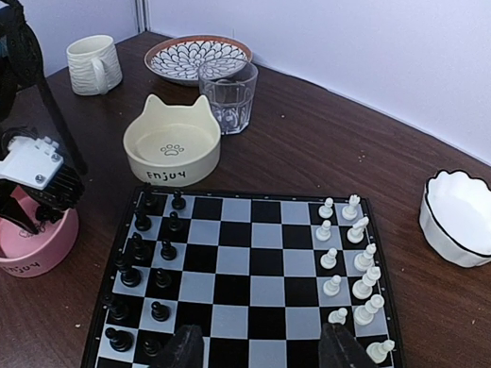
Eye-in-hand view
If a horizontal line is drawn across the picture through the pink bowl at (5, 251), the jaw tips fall below it.
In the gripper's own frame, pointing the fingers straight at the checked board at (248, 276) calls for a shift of 1.0 centimetres to the left and 12.1 centimetres down.
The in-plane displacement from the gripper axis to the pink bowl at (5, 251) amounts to 29.0 centimetres to the left and 11.1 centimetres down.
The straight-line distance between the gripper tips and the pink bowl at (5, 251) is 34.7 centimetres.
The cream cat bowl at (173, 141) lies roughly 37.3 centimetres from the fingertips.
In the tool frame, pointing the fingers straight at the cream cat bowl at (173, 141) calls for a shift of 11.9 centimetres to the left and 5.1 centimetres down.
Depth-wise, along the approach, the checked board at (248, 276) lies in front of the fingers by 16.3 centimetres.
